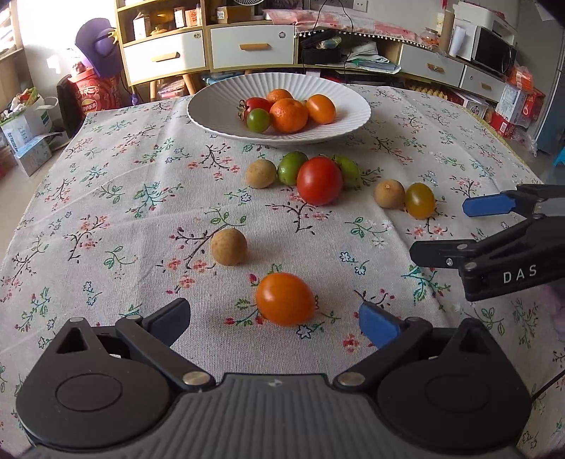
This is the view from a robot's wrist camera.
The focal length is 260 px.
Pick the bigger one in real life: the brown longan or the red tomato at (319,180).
red tomato
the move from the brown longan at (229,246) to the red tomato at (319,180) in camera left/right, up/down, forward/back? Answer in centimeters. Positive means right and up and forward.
+6.4, +5.1, +3.1
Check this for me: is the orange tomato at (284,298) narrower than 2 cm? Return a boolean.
false
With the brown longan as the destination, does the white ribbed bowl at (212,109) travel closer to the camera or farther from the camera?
closer
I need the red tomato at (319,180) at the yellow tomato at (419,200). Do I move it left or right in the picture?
right
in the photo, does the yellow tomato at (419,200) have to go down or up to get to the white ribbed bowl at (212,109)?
up
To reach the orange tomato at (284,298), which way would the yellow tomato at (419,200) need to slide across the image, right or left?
left
